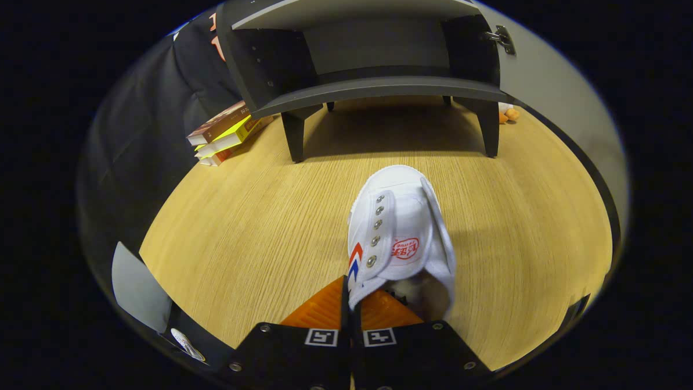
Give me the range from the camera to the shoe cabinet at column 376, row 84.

around 18.1 cm

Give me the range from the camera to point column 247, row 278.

around 18.0 cm

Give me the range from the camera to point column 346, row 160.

around 27.9 cm

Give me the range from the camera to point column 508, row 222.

around 15.3 cm

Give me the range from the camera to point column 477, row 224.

around 16.5 cm

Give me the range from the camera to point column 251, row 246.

around 21.1 cm

